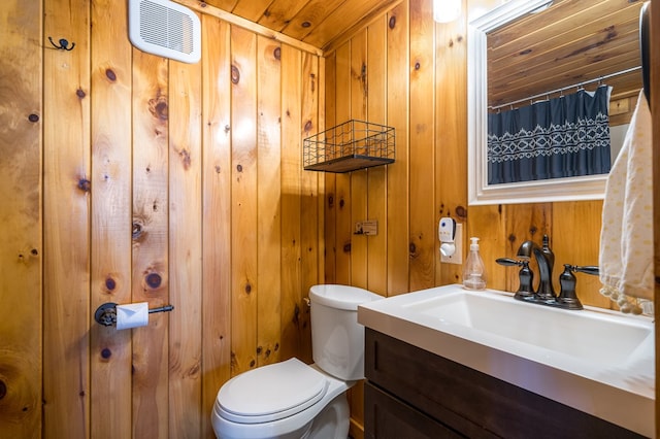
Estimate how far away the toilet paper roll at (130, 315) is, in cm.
120.5
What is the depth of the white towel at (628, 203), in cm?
47.6
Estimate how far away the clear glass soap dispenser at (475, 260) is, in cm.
107.0
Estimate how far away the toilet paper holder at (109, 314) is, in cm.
120.2
